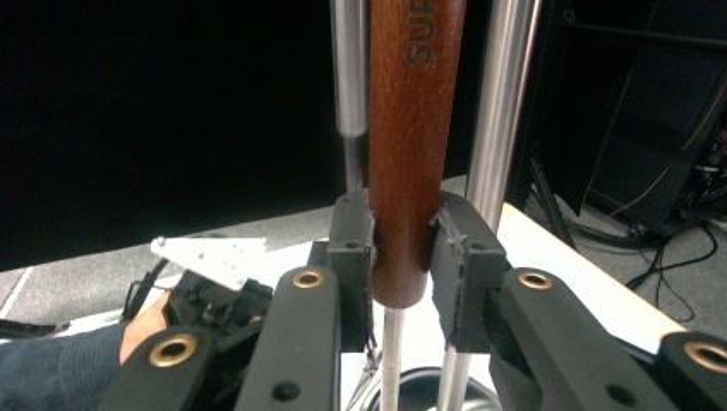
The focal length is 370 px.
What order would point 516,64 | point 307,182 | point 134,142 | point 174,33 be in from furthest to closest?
point 307,182 > point 134,142 > point 174,33 > point 516,64

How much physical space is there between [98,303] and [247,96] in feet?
2.686

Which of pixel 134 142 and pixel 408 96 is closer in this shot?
pixel 408 96

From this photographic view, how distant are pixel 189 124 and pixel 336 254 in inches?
46.67

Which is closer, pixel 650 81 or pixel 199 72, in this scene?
pixel 199 72

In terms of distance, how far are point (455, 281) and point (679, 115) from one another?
59.16 inches

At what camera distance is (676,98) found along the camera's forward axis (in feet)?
3.838

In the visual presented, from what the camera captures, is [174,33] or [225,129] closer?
[174,33]

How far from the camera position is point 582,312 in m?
0.064

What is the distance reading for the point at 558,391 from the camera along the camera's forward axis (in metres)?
0.052

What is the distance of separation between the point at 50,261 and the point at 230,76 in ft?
2.615

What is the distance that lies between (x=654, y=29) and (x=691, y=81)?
21.8cm

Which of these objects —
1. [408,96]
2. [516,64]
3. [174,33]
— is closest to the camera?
[408,96]

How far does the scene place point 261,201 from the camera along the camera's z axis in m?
1.375

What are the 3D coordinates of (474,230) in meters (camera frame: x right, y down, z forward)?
(0.025, 0.006, 0.084)

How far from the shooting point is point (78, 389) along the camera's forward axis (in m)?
0.300

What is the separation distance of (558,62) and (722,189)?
93.1 centimetres

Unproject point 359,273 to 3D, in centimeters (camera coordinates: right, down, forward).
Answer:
(-0.1, 1.4, 7.7)

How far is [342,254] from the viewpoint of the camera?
76mm

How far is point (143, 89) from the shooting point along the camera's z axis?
3.314 feet

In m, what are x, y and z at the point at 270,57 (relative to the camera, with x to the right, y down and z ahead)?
(-0.278, -0.442, 1.112)

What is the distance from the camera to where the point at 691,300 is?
1.230m

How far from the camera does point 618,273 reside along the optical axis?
134.2 centimetres
